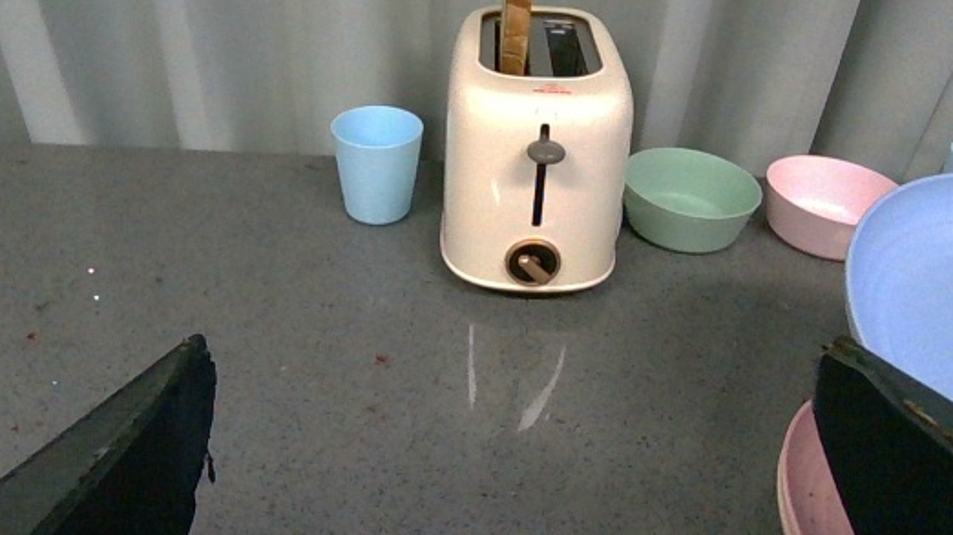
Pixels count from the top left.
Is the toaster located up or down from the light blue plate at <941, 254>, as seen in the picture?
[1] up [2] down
1
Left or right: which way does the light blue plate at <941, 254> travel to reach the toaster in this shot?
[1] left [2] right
1
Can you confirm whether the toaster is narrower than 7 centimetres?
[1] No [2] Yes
1
